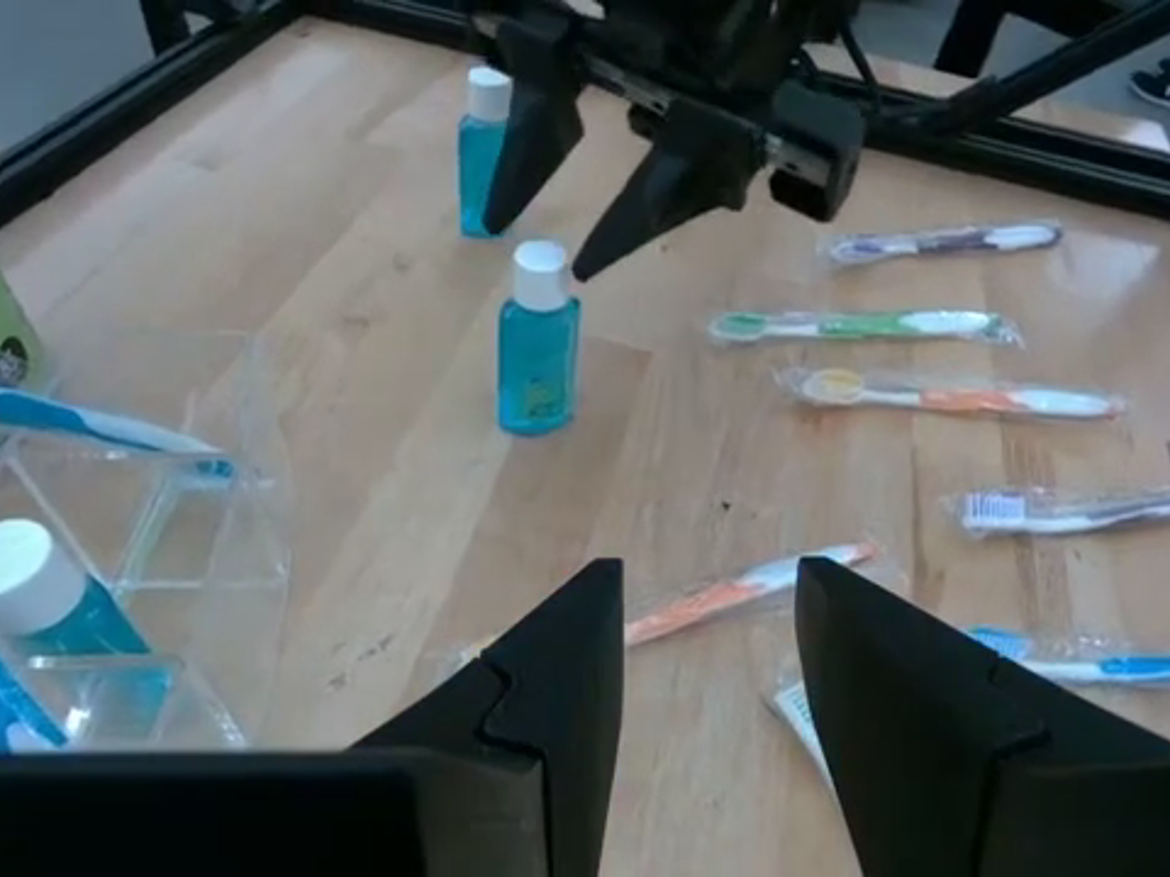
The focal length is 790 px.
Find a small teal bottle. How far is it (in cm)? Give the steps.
Pixel: (537, 327)
Edges: (498, 338), (576, 338)
Size in pixels = 576 - 498 = 78 px
True size: about 3.3 cm
Depth = focal length * true size / size in pixels = 790 * 3.3 / 78 = 33.4 cm
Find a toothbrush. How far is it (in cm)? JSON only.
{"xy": [1, 405], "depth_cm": 21.4}
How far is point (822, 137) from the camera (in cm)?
27.3
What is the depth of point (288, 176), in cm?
47.4
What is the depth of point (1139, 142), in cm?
64.5
